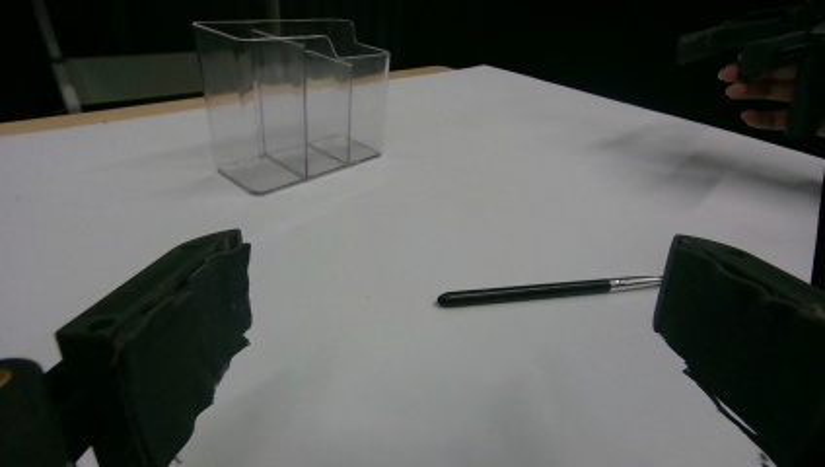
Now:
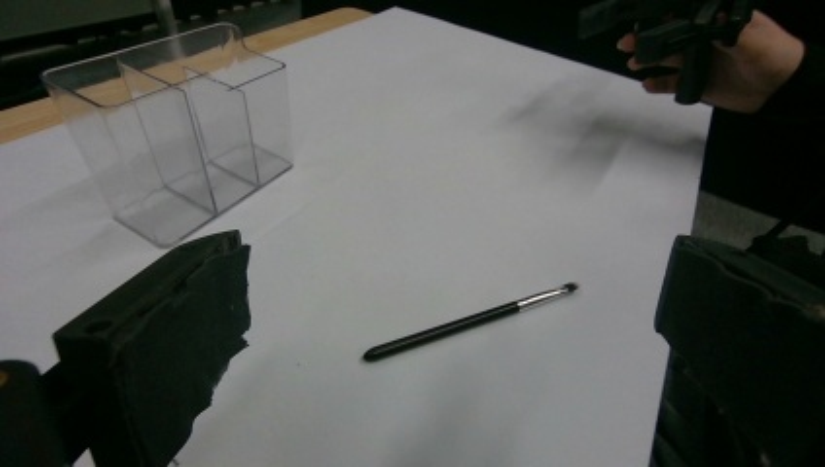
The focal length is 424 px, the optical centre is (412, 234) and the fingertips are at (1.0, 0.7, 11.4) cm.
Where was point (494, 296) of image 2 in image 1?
[580, 274]
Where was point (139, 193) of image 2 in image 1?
[243, 157]
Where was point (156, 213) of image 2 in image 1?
[254, 171]
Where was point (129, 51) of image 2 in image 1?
[262, 23]
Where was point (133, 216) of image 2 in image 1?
[234, 171]
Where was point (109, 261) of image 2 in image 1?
[205, 200]
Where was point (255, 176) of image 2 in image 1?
[347, 156]
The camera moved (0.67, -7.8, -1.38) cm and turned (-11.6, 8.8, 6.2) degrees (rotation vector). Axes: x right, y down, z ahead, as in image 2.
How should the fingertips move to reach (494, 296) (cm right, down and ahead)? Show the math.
In image 1: (580, 274)
Lens distortion: small
Corrected for the turn = (580, 274) rotated by (11.6, -8.8, -6.2) degrees = (508, 174)
Shift in y = 174 - 296 = -122 px
Pixels from centre = 174 - 234 = -60 px
Depth = (focal length * move down - pixels from centre * move ahead) / shift = (424 * (-7.8) - (-60) * (-1.38)) / (-122) = (-3307.2 - 82.8) / (-122) = -3390 / (-122) = 27.8 cm
Right of the camera = (x - centre x) * depth / focal length = (494 - 412) * 27.8 / 424 = 5.4 cm
Down from the camera = (y - centre y) * depth / focal length = (296 - 234) * 27.8 / 424 = 4.1 cm
Offset = (right, down, depth) - fingertips = (5.4, 4.1, 27.8) - (1.0, 0.7, 11.4) = (4.4, 3.4, 16.4) cm
Between the fingers? no
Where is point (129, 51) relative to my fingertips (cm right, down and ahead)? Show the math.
In image 1: (262, 23)
Lens distortion: small
Corrected for the turn = (262, 23) rotated by (11.6, -8.8, -6.2) degrees = (123, -95)
Shift in y = -95 - 51 = -146 px
Pixels from centre = -95 - 234 = -329 px
Depth = (focal length * move down - pixels from centre * move ahead) / shift = (424 * (-7.8) - (-329) * (-1.38)) / (-146) = (-3307.2 - 454.02) / (-146) = -3761.22 / (-146) = 25.8 cm
Right of the camera ~ -17.4 cm
Down from the camera ~ -11.3 cm
Offset = (right, down, depth) - fingertips = (-17.4, -11.3, 25.8) - (1.0, 0.7, 11.4) = (-18.4, -12.0, 14.4) cm
Between the fingers? no
